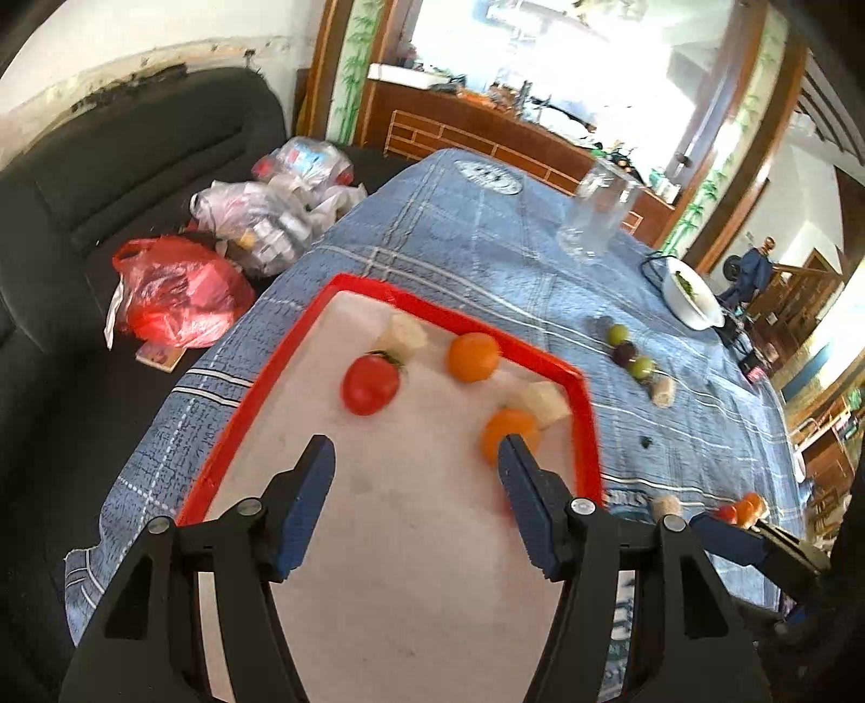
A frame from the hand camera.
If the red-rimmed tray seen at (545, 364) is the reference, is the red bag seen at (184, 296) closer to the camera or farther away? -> farther
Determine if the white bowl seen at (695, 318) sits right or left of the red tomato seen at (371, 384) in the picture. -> right
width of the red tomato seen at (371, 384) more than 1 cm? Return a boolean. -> true
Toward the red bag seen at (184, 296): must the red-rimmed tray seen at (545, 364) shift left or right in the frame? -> left
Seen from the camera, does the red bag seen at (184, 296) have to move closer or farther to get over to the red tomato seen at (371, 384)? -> closer
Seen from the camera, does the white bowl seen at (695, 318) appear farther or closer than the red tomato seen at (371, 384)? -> farther
